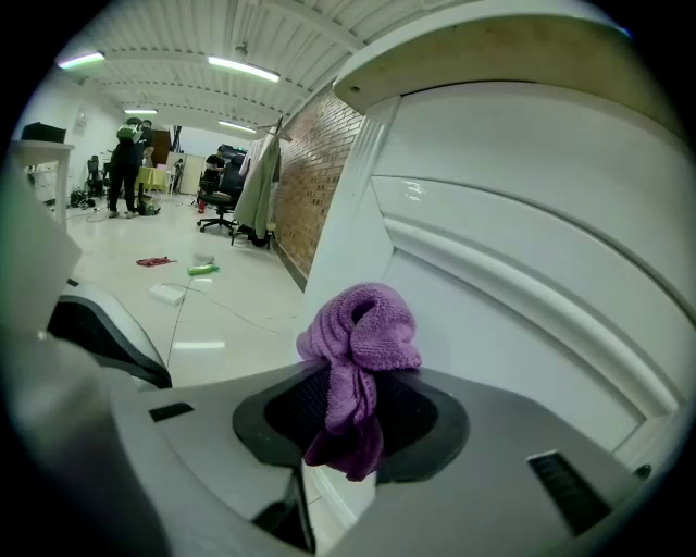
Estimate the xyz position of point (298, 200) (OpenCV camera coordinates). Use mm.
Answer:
(-521, -803, 1516)

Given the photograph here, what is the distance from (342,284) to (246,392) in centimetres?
11.1

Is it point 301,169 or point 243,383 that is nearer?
point 243,383

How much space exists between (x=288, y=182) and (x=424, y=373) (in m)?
2.36

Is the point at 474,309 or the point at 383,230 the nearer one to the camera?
the point at 474,309

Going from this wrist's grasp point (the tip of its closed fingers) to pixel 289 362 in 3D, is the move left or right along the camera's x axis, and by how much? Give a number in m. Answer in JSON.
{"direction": "left", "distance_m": 0.089}

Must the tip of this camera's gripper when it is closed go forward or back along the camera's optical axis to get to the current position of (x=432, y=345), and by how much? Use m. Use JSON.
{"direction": "back", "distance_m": 0.020}

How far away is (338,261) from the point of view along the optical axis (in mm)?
154

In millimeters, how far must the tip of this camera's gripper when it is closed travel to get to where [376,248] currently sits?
83

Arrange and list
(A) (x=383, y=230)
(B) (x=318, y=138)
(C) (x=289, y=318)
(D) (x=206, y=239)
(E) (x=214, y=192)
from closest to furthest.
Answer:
(A) (x=383, y=230) → (C) (x=289, y=318) → (B) (x=318, y=138) → (D) (x=206, y=239) → (E) (x=214, y=192)

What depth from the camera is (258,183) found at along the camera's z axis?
135.3cm

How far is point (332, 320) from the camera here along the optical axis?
104 millimetres

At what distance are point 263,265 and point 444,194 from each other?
1634 millimetres

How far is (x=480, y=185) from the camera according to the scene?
6.6 cm

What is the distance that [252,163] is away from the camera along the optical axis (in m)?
1.71

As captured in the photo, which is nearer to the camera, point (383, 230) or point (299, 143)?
point (383, 230)

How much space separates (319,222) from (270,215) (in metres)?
0.88

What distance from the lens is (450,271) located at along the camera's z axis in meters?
0.08

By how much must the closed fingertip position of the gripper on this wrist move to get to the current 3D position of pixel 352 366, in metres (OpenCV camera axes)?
(0.009, 0.001, -0.009)

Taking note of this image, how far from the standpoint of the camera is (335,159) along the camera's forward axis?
1050 mm

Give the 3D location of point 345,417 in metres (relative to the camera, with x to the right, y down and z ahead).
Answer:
(-0.003, 0.090, 0.090)

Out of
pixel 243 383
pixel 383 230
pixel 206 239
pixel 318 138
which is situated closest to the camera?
pixel 243 383

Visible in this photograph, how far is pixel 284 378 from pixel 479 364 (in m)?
0.10

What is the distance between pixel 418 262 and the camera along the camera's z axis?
0.316ft

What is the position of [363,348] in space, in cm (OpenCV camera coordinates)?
(0.7, 3.8, 8.7)

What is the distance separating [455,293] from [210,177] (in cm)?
311.6

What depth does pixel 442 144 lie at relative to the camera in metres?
0.08
